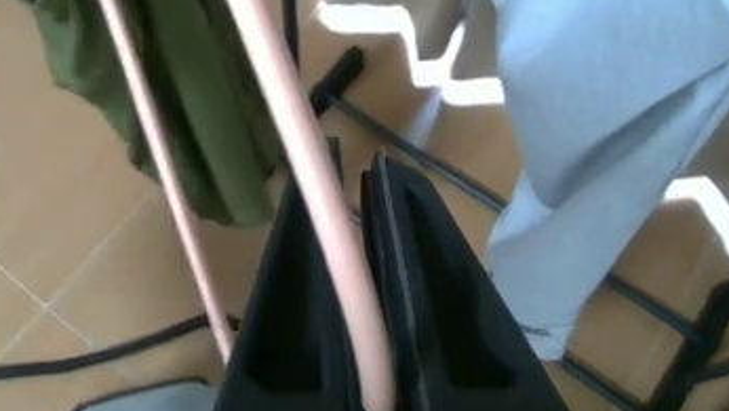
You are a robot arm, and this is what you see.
Find the distance between the surface at (140, 409) and the camera. Round it.
Answer: Approximately 80 centimeters.
More than 260 centimeters between the camera and the surface at (234, 281)?
Answer: No
Along the viewing direction, how far away is the surface at (605, 357)? Round it.
Answer: Depth: 105 centimeters.
Please give distance of the surface at (660, 363) from the surface at (131, 270). Round it.
Answer: My estimate is 82 centimeters.
